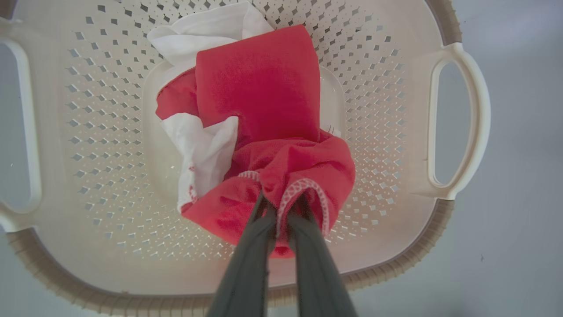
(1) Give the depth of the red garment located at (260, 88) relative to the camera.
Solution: 155 mm
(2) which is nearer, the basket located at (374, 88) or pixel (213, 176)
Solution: Pixel (213, 176)
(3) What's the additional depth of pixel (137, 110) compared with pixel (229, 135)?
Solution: 58 mm
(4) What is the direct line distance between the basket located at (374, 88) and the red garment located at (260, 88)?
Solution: 103 mm
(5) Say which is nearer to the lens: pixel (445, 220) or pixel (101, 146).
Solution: Pixel (445, 220)
